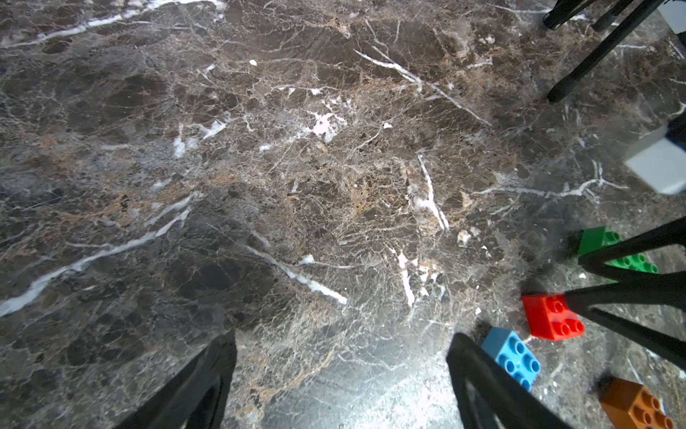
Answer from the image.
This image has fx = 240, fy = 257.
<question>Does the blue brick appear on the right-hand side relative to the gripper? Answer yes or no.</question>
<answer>Yes</answer>
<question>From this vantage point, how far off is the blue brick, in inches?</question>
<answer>7.1 inches</answer>
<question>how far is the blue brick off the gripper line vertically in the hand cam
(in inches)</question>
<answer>Down: 3.5 inches</answer>
